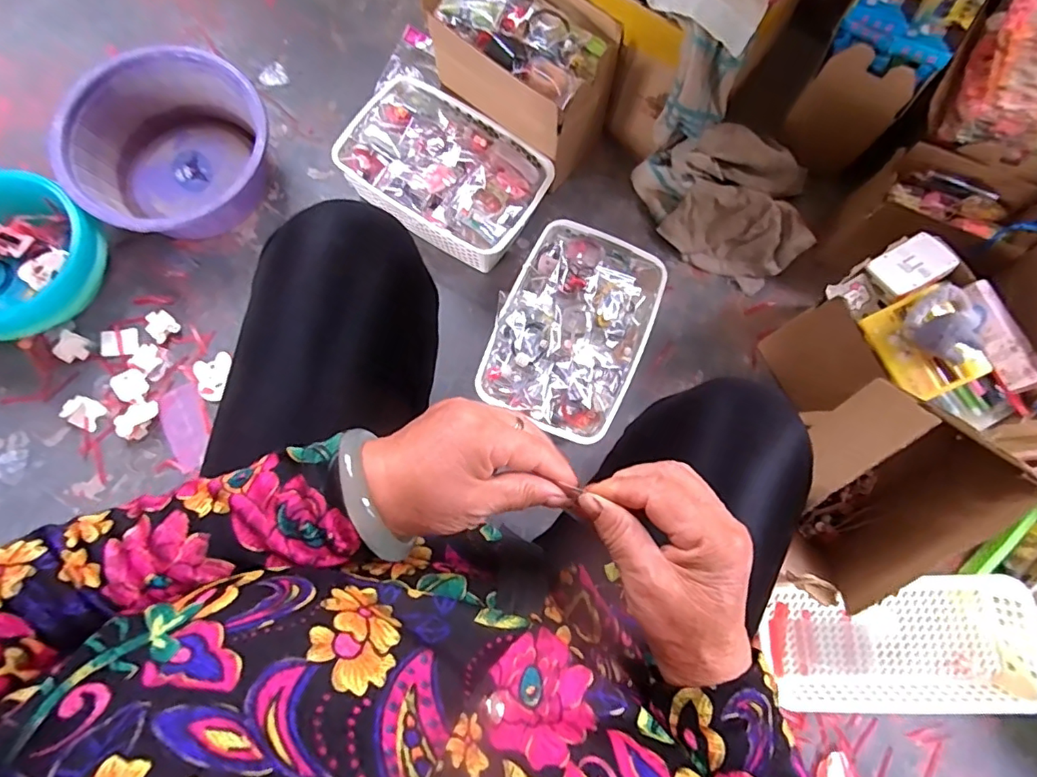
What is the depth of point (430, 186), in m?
0.776
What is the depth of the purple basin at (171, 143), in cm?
80.1
